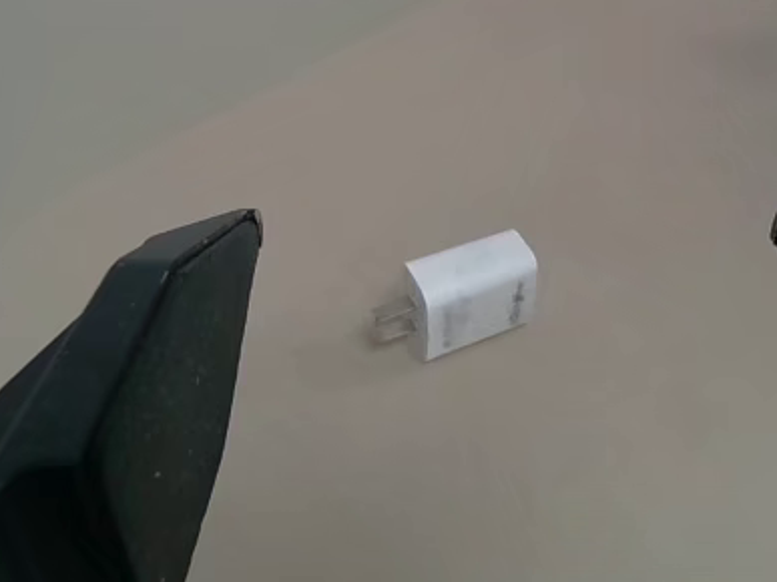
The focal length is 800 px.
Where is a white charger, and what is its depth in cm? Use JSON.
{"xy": [472, 292], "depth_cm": 27.7}
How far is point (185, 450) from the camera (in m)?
0.075
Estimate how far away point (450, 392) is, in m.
0.283
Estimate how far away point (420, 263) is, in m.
0.281
